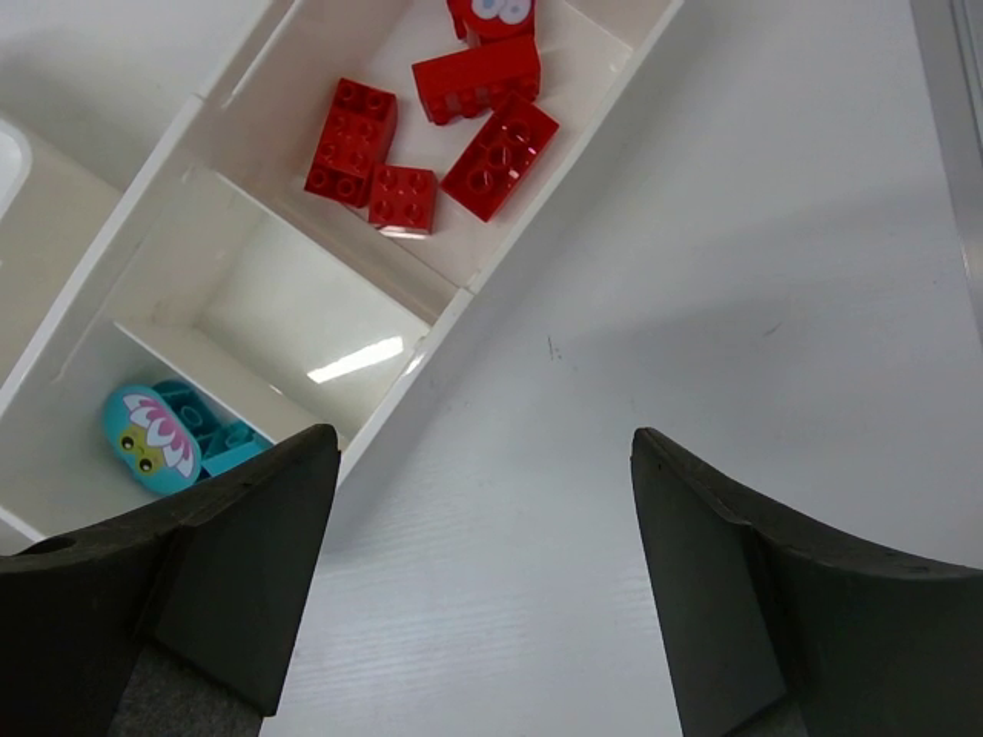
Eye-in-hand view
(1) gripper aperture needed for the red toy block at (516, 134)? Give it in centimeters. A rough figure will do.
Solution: 3 centimetres
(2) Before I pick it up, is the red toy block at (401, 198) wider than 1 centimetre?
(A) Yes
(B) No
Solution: A
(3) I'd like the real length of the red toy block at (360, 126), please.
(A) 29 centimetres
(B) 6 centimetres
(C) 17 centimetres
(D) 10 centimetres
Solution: B
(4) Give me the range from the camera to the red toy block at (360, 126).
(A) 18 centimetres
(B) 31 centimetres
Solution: B
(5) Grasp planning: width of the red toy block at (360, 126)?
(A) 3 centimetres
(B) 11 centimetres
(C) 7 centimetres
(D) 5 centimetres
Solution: A
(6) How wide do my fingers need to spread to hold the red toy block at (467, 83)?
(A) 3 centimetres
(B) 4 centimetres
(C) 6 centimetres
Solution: A
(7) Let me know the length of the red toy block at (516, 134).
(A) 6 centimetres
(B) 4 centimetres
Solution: A
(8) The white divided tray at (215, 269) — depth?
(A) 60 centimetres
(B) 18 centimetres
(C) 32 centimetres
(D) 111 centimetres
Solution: C
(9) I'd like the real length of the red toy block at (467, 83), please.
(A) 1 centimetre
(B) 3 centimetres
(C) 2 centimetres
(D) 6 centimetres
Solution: D
